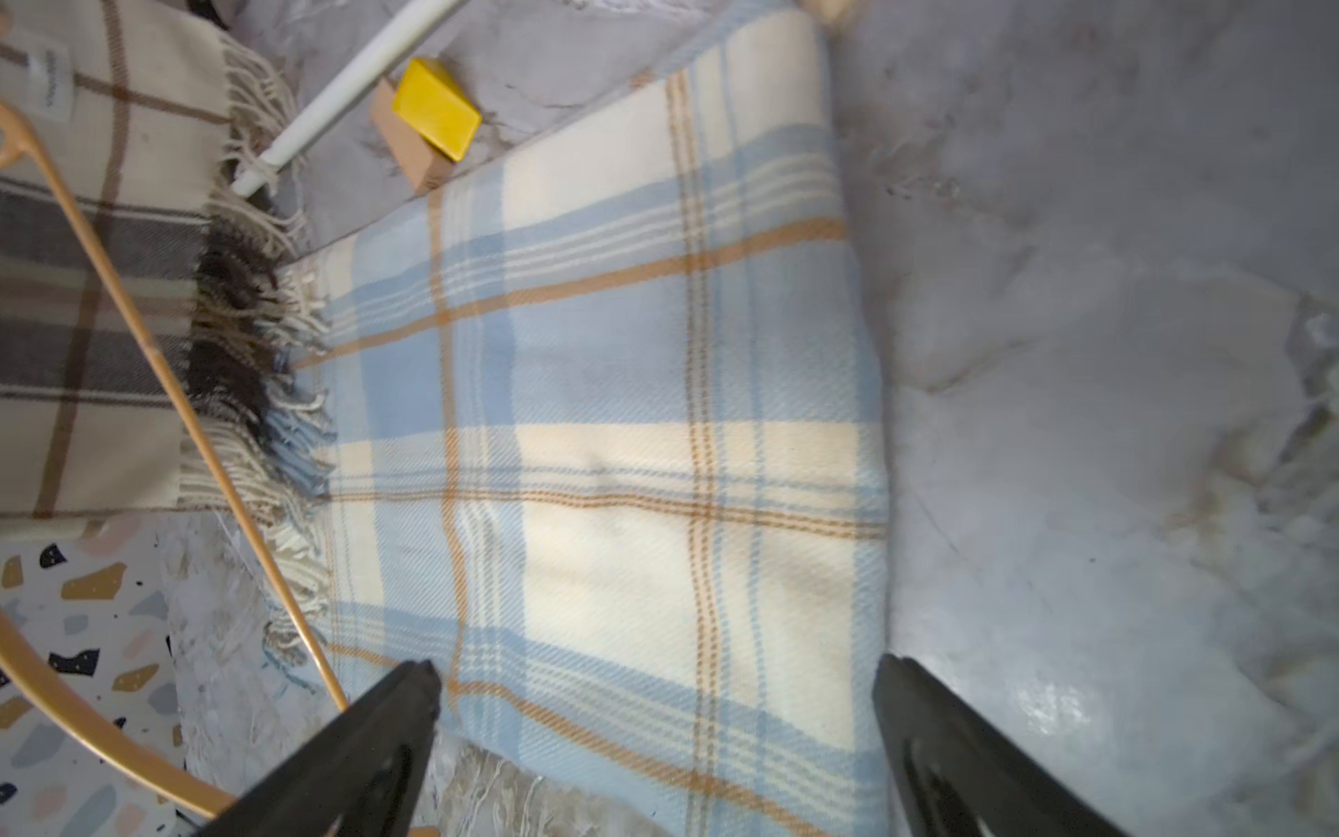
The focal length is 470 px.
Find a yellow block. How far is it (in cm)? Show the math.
Pixel: (429, 102)
Edges: (417, 131), (457, 84)
Apparent size = √((457 - 417)² + (131 - 84)²) = 62 px
Actual size ≈ 3.3 cm
Distance from the camera = focal length · actual size / apparent size = 470 · 3.3 / 62 = 25.0 cm
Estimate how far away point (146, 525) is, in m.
0.631
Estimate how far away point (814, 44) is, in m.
0.162
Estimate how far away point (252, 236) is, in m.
0.385
